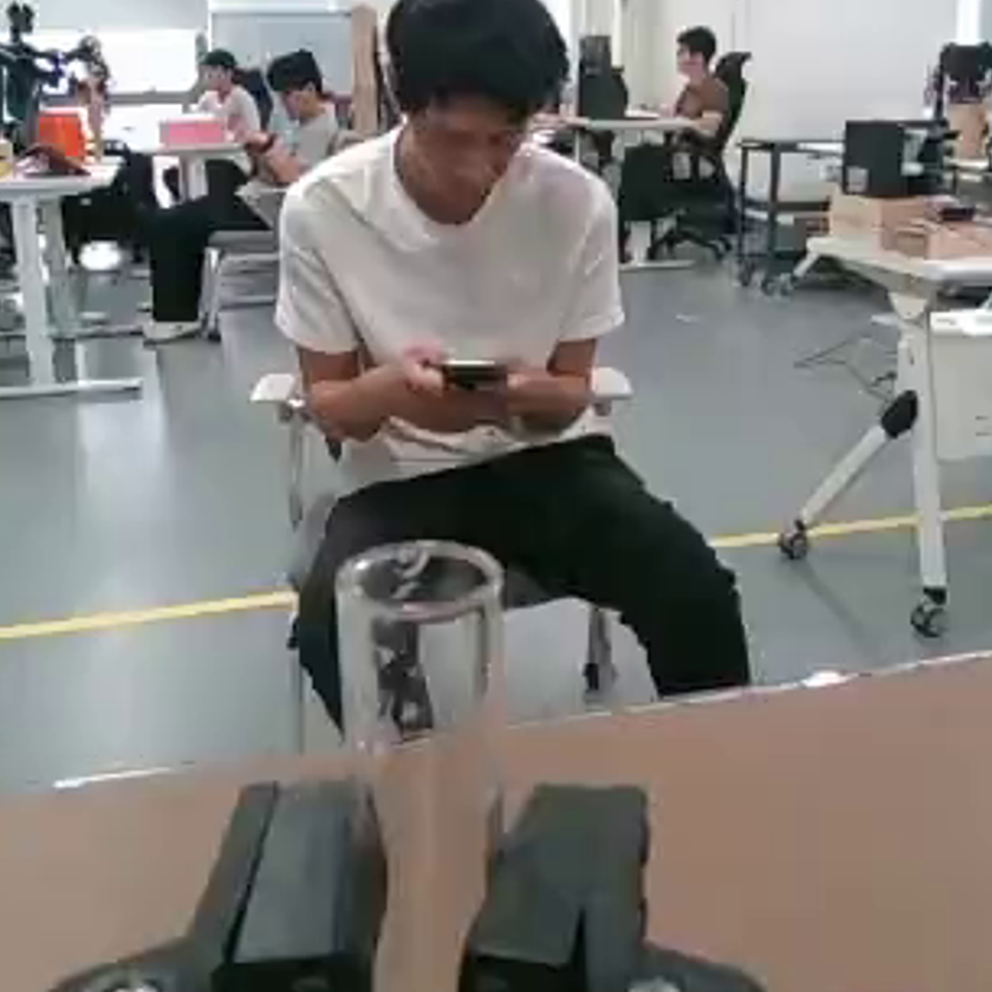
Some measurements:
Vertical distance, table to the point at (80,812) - 0 inches
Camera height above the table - 14 inches
